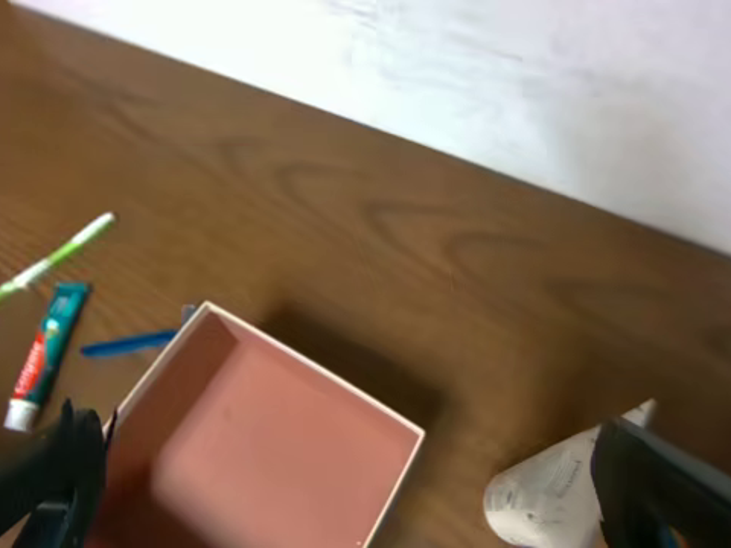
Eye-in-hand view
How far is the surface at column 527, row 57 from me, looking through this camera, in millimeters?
397 mm.
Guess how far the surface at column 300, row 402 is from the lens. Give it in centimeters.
42.6 cm.
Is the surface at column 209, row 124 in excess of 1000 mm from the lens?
No.
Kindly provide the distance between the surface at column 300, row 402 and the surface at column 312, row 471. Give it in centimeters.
5.7 cm.
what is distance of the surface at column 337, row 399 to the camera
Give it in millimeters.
418 mm.
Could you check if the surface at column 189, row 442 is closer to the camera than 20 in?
Yes.
